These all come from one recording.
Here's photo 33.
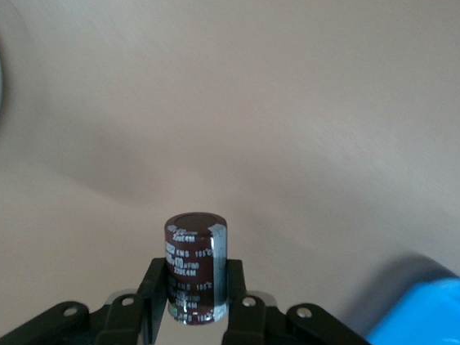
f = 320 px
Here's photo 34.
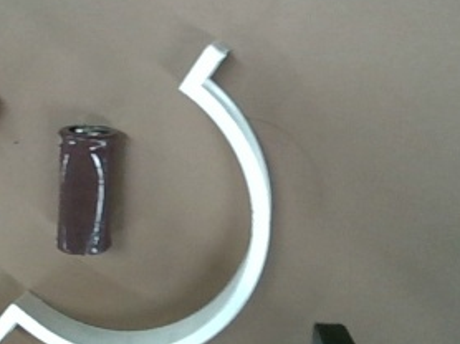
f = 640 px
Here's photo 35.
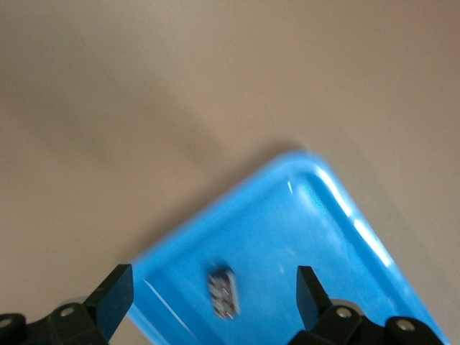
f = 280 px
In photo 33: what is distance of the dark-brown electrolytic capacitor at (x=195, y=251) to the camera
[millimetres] 142
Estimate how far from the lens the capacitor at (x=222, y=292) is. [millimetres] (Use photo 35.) 312
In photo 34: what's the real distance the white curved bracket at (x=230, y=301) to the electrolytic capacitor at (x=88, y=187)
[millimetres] 90
